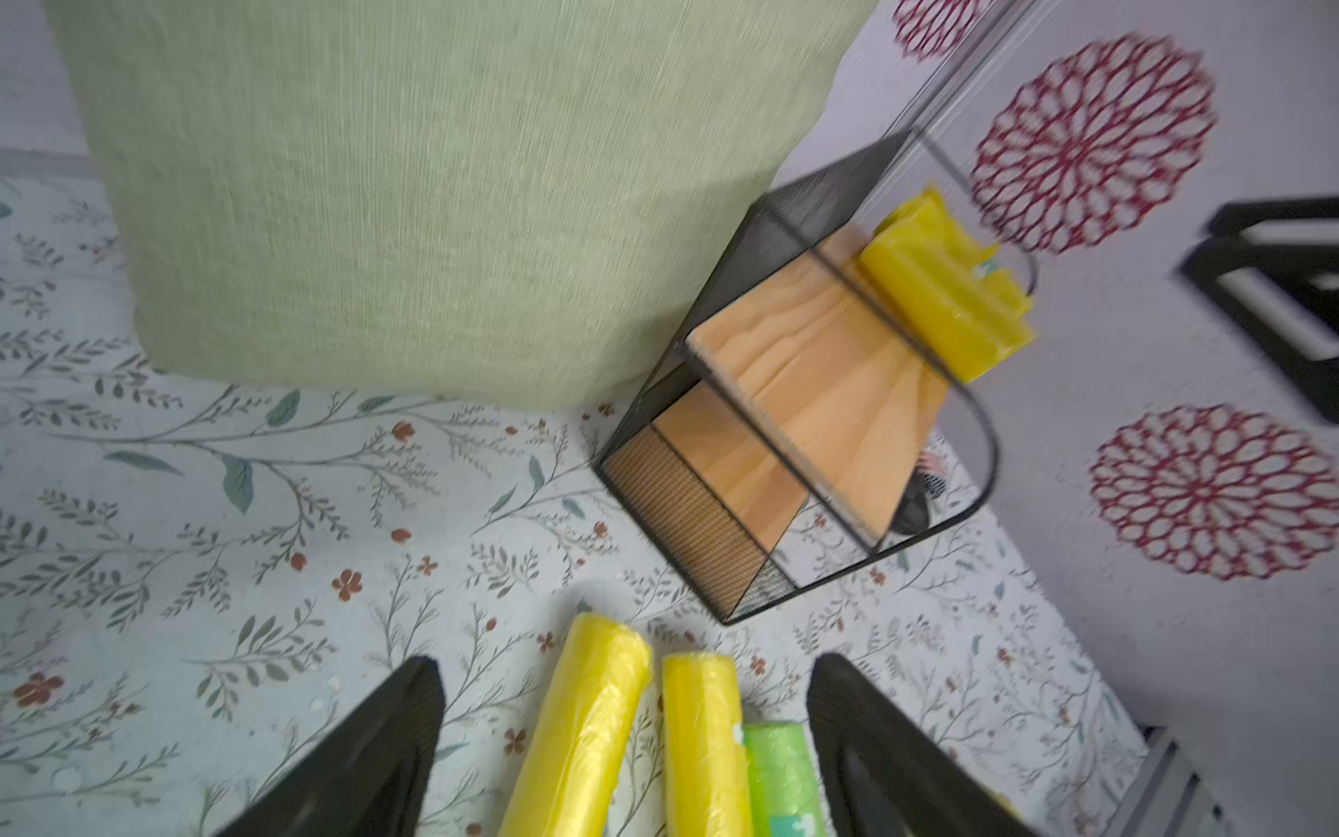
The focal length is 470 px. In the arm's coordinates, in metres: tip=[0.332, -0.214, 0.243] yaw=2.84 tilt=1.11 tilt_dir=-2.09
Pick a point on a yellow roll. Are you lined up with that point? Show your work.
Yellow roll: at (602, 675)
Spot straight below the gripper: (473, 730)
Offset right in the picture: about 0.064 m
Offset up in the picture: about 0.025 m
Picture right, in the arm's axes = (cos(yaw), sin(yaw)) = (cos(2.84), sin(2.84)) = (-0.955, 0.297)
Picture up, in the arm's axes = (-sin(yaw), cos(yaw)) = (-0.297, -0.955)
Move = offset right * picture right + offset up * picture up = 0.064 * (-0.955, 0.297) + 0.025 * (-0.297, -0.955) = (-0.069, -0.005) m
Goal = tip + move = (0.332, -0.214) + (-0.069, -0.005) = (0.263, -0.219) m
Length of the move = sqrt((-0.069)^2 + (-0.005)^2) = 0.069 m
Lined up (within 0.02 m)? 0.069 >= 0.02, so no
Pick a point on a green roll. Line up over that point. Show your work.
Green roll: at (783, 782)
Spot straight below the gripper: (473, 730)
Offset right in the picture: about 0.188 m
Offset up in the picture: about -0.026 m
Picture right, in the arm's axes = (cos(yaw), sin(yaw)) = (cos(2.84), sin(2.84)) = (-0.955, 0.297)
Picture up, in the arm's axes = (-sin(yaw), cos(yaw)) = (-0.297, -0.955)
Move = offset right * picture right + offset up * picture up = 0.188 * (-0.955, 0.297) + (-0.026) * (-0.297, -0.955) = (-0.172, 0.081) m
Goal = tip + move = (0.332, -0.214) + (-0.172, 0.081) = (0.160, -0.133) m
Length of the move = sqrt((-0.172)^2 + 0.081^2) = 0.190 m
Lined up before the move (within 0.02 m)? 0.190 >= 0.02, so no
